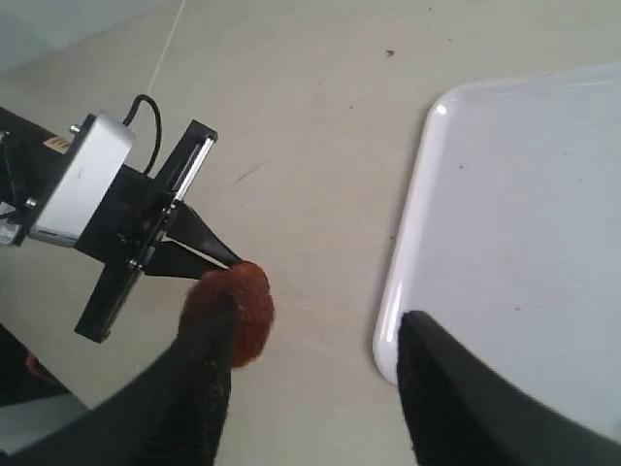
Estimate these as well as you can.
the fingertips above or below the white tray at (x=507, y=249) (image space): Below.
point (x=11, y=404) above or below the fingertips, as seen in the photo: Below.
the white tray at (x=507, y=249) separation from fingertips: 284 mm.
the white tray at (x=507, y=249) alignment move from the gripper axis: Right 151 mm and down 78 mm.
